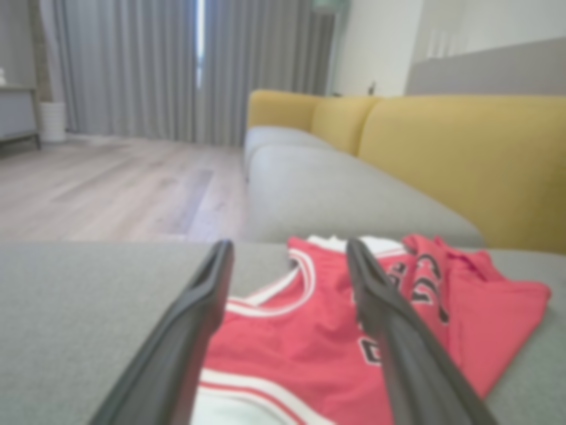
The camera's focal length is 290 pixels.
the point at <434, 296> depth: 263 mm
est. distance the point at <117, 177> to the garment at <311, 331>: 1989 mm
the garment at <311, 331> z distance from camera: 230 mm
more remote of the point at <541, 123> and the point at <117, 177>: the point at <117, 177>
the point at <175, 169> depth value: 2191 mm
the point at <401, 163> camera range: 1201 mm
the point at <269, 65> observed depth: 3327 mm
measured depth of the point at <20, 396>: 179 mm
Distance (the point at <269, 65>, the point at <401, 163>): 2659 mm
